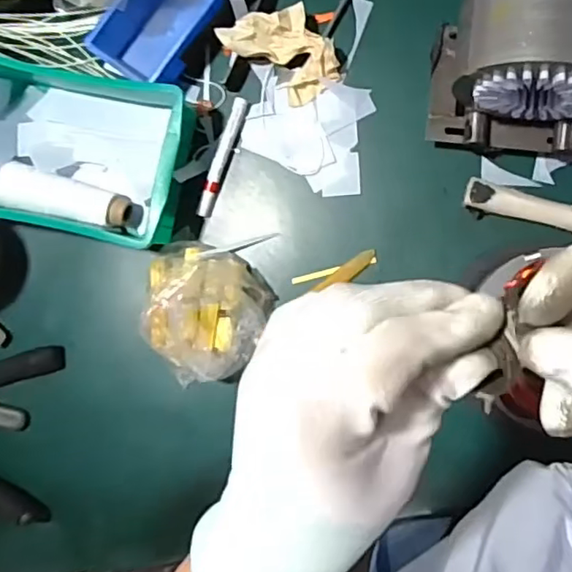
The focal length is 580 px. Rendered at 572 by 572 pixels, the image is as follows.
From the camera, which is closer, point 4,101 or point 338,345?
point 338,345

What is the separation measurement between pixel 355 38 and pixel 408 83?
0.084m

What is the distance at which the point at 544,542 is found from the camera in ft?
1.038

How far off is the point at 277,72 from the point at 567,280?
0.541 m

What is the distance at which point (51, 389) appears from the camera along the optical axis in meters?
0.727

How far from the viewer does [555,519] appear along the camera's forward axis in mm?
329

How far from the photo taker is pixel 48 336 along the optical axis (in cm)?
72.0

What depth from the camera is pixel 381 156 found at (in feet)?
2.128

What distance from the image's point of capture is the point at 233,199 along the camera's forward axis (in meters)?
0.682

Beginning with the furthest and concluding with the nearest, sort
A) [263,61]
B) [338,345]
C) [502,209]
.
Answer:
[263,61]
[502,209]
[338,345]

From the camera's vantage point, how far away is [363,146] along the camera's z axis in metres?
0.649

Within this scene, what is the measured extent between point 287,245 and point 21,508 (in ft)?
1.380

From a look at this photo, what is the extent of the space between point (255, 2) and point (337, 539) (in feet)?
1.952

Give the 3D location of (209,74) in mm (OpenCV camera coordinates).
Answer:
(-90, -258, 688)

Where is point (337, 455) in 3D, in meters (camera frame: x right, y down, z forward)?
(0.019, 0.057, 0.205)

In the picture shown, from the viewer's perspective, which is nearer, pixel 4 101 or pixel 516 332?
pixel 516 332

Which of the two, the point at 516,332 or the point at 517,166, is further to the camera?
the point at 517,166

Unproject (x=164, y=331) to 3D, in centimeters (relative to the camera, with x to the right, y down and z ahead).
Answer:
(-12.2, 4.3, 63.4)

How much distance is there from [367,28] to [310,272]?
0.969ft

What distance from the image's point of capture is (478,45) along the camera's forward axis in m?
0.468

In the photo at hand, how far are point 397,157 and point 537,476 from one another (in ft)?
1.291

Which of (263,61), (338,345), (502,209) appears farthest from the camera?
(263,61)

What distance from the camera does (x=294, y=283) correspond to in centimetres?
66.7
